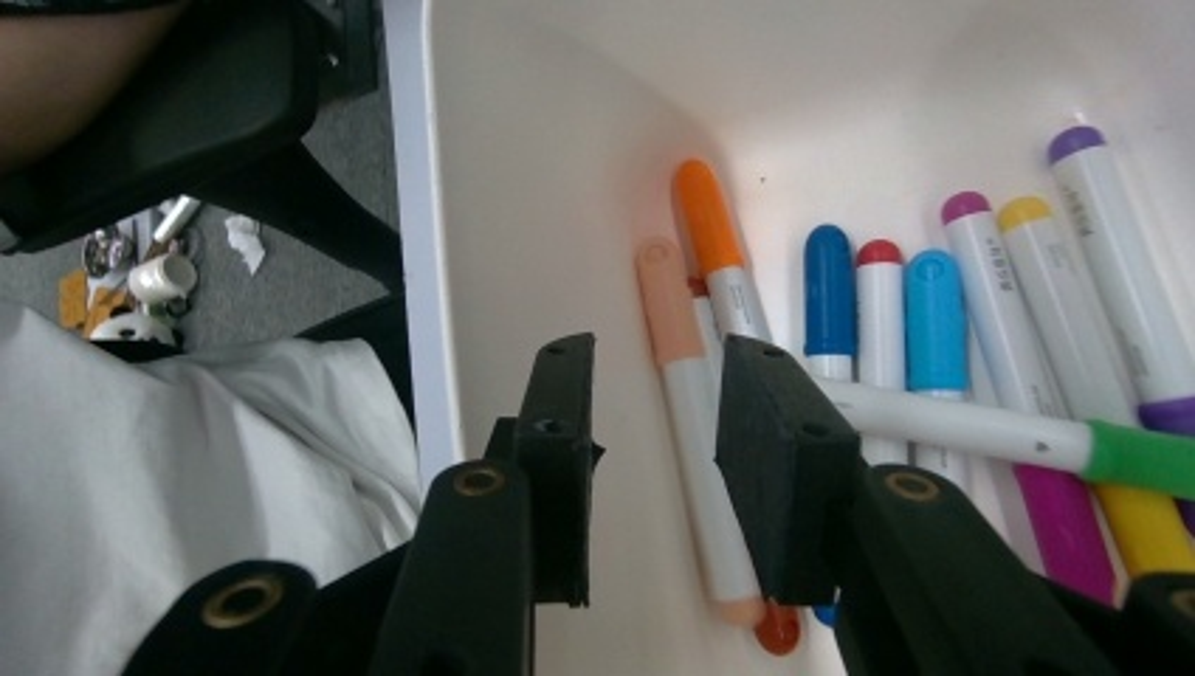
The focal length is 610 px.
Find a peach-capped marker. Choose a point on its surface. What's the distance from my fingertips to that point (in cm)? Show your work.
Where the fingertips would meet: pixel (645, 373), depth: about 11.2 cm
Peach-capped marker: pixel (675, 330), depth: about 21.9 cm
Forward = object depth - fingertip depth = 21.9 - 11.2 = 10.7 cm
Right of the fingertips: about 1.9 cm
Down from the fingertips: about -0.9 cm
Distance = sqrt(forward^2 + right^2 + down^2) = sqrt(10.7^2 + 1.9^2 + (-0.9)^2) = 10.9 cm
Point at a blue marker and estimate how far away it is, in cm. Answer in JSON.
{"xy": [827, 288], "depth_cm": 20.9}
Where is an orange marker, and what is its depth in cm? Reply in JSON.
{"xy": [711, 223], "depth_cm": 22.6}
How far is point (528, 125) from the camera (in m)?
0.151
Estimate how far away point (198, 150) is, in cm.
31.0
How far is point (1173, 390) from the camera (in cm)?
17.4
